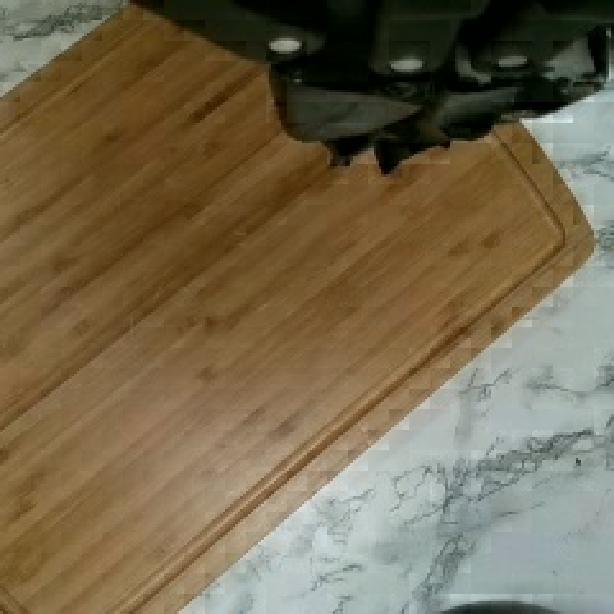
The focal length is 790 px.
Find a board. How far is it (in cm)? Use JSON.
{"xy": [159, 356], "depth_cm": 44.5}
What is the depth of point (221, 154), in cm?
46.8
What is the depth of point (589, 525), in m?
0.441
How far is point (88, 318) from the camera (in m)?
0.450
